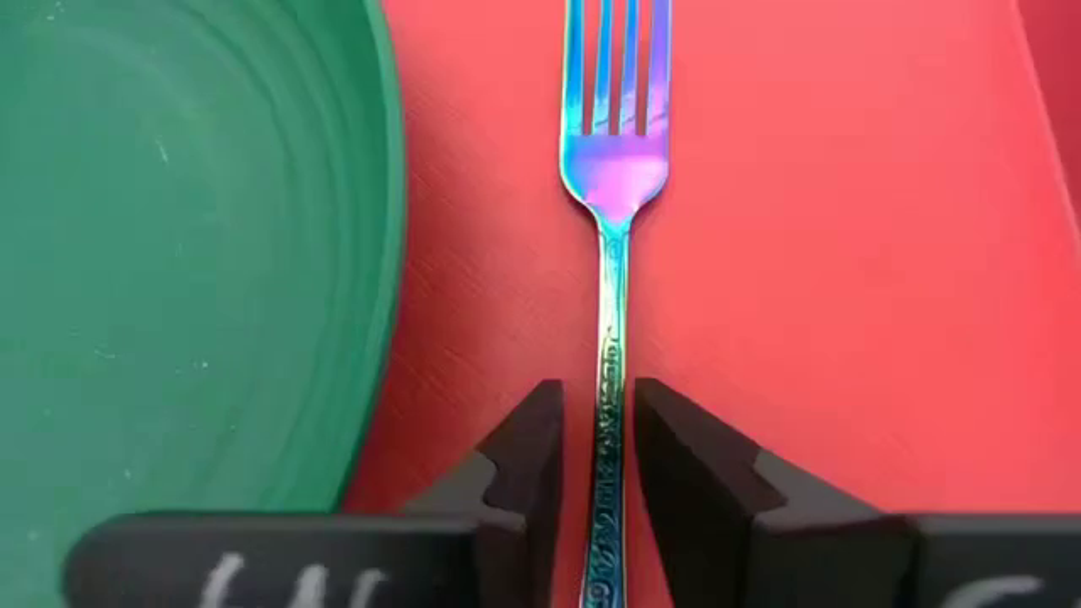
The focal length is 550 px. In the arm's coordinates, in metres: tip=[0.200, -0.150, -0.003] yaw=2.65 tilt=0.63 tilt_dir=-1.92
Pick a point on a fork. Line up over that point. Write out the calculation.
Fork: at (612, 186)
Spot straight below the gripper: (595, 398)
Error right in the image: about 0.005 m
Error up in the image: about 0.044 m
Image right, in the arm's axes = (cos(yaw), sin(yaw)) = (cos(2.65), sin(2.65)) = (-0.882, 0.472)
Image up, in the arm's axes = (-sin(yaw), cos(yaw)) = (-0.472, -0.882)
Move = error right * image right + error up * image up = 0.005 * (-0.882, 0.472) + 0.044 * (-0.472, -0.882) = (-0.025, -0.036) m
Target = tip + move = (0.200, -0.150) + (-0.025, -0.036) = (0.175, -0.186) m
Distance to move = sqrt((-0.025)^2 + (-0.036)^2) = 0.044 m
Already lined up (within 0.02 m)? 0.044 >= 0.02, so no
